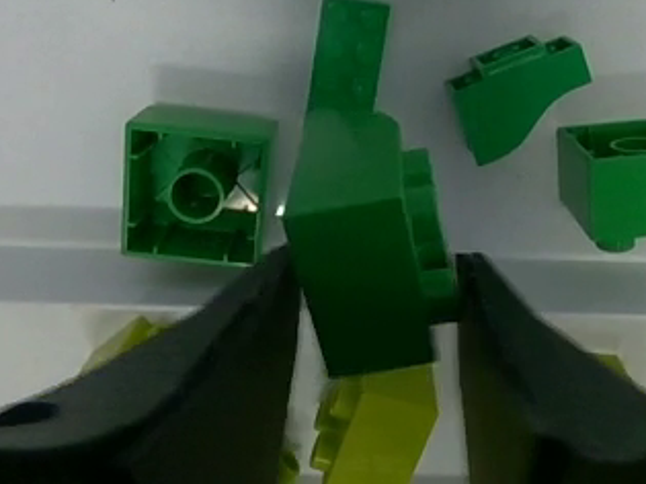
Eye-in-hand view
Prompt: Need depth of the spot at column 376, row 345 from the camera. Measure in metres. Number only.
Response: 0.135

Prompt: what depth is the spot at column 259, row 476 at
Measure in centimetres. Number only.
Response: 11.5

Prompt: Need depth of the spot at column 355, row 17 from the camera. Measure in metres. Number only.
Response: 0.181

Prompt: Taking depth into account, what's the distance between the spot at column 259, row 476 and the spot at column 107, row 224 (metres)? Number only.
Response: 0.115

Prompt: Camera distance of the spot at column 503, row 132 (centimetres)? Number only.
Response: 18.2

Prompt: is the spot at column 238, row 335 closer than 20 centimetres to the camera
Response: Yes.

